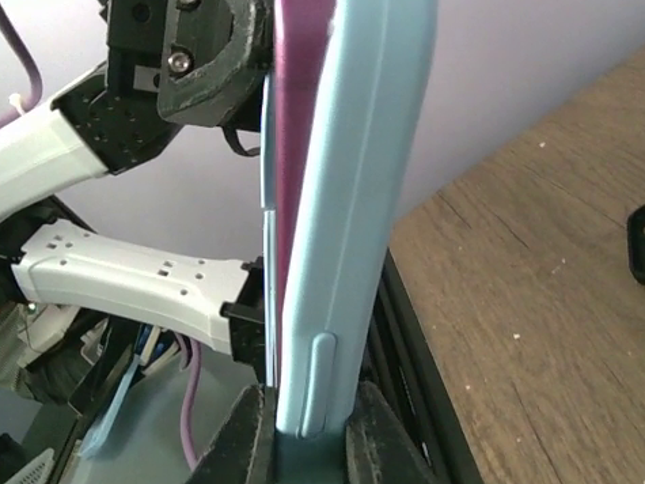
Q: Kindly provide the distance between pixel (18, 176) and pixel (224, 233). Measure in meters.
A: around 0.386 m
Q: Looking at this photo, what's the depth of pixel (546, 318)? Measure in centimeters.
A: around 41.4 cm
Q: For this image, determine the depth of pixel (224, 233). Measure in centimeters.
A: around 73.5 cm
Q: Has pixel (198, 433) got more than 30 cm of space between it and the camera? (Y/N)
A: Y
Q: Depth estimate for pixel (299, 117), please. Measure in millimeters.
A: around 69 mm
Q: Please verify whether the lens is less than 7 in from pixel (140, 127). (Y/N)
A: N
